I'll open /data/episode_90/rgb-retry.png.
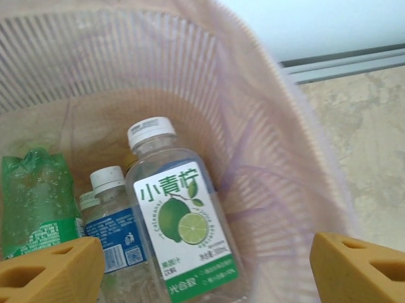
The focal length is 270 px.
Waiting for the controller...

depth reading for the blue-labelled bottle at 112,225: 22 centimeters.
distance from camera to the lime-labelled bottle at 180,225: 20 centimeters.
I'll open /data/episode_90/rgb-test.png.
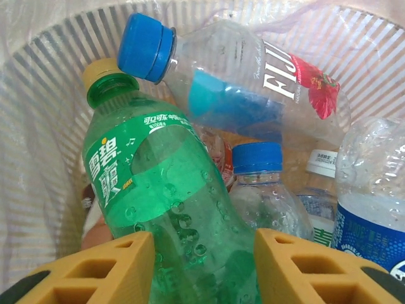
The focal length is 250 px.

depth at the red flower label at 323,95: 16 centimeters.
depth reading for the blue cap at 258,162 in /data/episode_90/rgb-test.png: 15 centimeters.
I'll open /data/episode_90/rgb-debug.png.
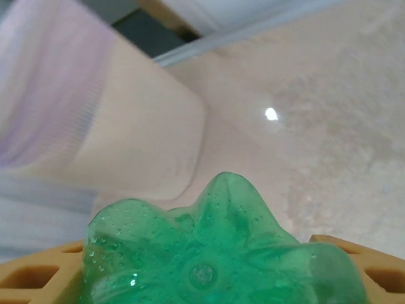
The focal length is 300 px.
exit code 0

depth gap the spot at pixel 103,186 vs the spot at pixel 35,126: 12 centimeters.
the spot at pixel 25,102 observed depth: 31 centimeters.
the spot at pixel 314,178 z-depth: 37 centimeters.
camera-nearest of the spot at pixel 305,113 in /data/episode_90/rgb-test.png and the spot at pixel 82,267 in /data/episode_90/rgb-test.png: The spot at pixel 82,267 in /data/episode_90/rgb-test.png.
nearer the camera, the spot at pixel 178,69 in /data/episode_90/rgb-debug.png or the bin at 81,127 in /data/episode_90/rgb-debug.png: The bin at 81,127 in /data/episode_90/rgb-debug.png.
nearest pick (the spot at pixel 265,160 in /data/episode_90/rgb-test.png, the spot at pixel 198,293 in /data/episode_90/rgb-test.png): The spot at pixel 198,293 in /data/episode_90/rgb-test.png.
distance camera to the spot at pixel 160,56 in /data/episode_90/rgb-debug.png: 76 centimeters.
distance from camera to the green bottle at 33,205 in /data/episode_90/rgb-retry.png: 21 centimeters.
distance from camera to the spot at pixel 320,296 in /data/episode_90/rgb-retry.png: 9 centimeters.
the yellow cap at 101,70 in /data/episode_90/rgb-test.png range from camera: 14 centimeters.
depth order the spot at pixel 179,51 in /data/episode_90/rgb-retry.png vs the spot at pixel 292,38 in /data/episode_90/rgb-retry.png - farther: The spot at pixel 292,38 in /data/episode_90/rgb-retry.png.
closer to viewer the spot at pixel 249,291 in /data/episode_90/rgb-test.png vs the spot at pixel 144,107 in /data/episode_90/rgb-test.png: The spot at pixel 249,291 in /data/episode_90/rgb-test.png.
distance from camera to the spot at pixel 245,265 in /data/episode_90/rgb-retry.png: 21 centimeters.
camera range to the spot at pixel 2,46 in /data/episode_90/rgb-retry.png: 17 centimeters.
